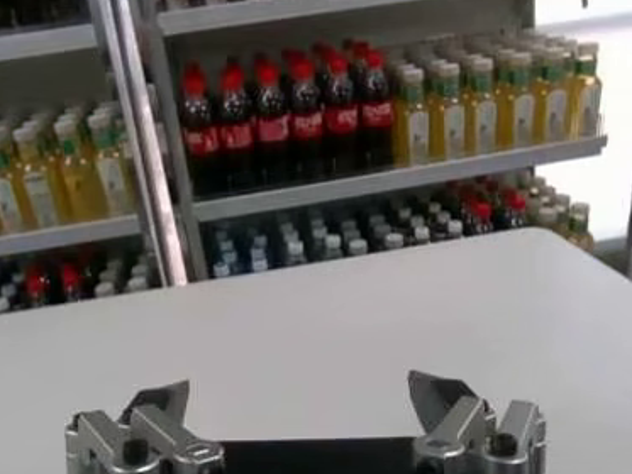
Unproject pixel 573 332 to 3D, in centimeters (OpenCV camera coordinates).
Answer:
(21.3, 8.0, 47.2)

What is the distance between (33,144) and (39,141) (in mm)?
18

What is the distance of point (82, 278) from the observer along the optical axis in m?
1.18

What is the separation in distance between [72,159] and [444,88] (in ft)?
2.45

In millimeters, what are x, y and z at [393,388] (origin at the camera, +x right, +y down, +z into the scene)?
(59, 116, 426)

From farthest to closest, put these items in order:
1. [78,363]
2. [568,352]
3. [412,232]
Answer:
1. [412,232]
2. [78,363]
3. [568,352]

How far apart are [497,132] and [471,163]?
94mm

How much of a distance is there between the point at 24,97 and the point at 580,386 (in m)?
1.34

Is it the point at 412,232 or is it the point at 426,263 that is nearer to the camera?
the point at 426,263

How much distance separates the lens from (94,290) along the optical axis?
47.00 inches

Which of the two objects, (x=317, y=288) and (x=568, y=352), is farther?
(x=317, y=288)

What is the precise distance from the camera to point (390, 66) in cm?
122.7

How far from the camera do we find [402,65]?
1200 mm

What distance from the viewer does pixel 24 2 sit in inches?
39.96

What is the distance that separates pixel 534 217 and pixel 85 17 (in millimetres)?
990

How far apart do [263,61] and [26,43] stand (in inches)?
19.12

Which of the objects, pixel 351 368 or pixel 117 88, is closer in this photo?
pixel 351 368

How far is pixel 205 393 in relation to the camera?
1.443ft

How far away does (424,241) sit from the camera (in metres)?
1.22

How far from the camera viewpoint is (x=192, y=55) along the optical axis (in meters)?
1.33

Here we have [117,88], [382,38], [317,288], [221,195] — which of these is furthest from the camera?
[382,38]

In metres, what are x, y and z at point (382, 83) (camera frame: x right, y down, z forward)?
(0.128, -0.299, 1.130)

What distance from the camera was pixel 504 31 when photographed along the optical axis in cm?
148.2
